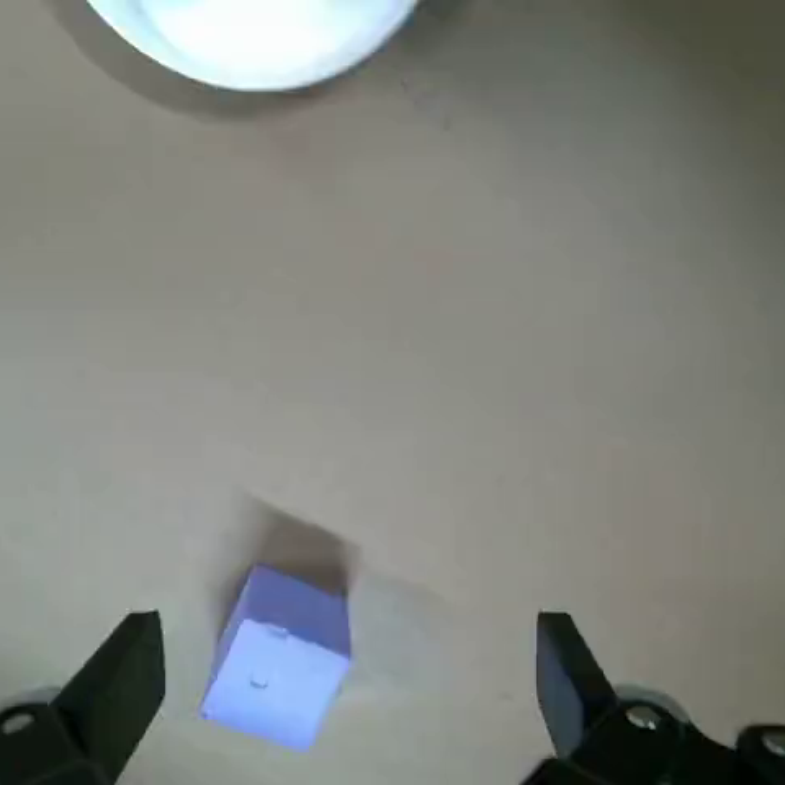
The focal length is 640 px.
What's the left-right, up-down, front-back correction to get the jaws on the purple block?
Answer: Left by 0.04 m; down by 0.08 m; forward by 0.14 m
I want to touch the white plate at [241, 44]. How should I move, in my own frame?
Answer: Left by 0.06 m; up by 0.20 m; forward by 0.17 m
